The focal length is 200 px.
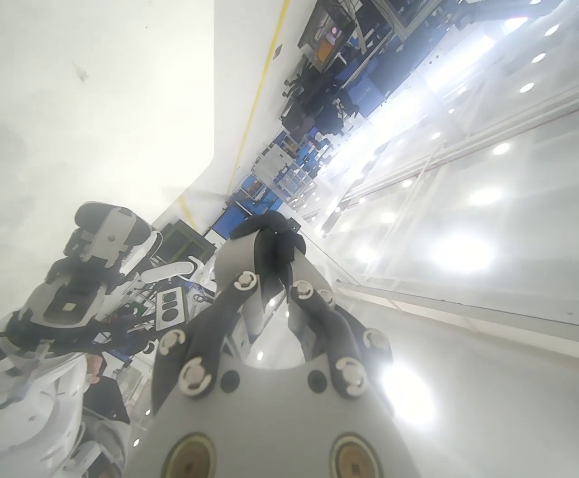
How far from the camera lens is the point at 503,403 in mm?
4537

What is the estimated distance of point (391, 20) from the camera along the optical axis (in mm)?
2106

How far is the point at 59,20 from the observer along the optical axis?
0.498 feet

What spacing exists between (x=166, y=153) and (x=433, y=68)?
963.2cm

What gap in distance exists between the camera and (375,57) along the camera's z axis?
2.354m

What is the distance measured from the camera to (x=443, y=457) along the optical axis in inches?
187.92

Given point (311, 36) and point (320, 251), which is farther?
point (320, 251)

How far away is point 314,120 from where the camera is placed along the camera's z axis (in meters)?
3.595

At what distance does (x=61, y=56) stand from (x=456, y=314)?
7.772 metres

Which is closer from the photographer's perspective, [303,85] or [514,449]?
[303,85]

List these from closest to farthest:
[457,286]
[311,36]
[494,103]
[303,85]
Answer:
[311,36] < [303,85] < [457,286] < [494,103]

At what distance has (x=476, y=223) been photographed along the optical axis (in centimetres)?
629.9

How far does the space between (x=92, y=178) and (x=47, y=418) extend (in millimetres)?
293

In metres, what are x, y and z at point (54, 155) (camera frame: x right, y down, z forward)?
(-0.245, -0.089, 0.221)

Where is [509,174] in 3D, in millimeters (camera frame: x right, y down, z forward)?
(7060, -1935, 6155)

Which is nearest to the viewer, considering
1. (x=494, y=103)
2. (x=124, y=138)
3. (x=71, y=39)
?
(x=71, y=39)

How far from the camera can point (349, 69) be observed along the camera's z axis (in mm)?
2621

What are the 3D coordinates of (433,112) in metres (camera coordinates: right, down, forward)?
(5.398, -4.342, 7.013)

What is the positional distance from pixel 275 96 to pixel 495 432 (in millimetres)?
8150

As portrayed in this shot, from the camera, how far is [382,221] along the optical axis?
27.925 feet

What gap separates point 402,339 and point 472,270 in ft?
9.759

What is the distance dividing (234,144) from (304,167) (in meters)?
3.985
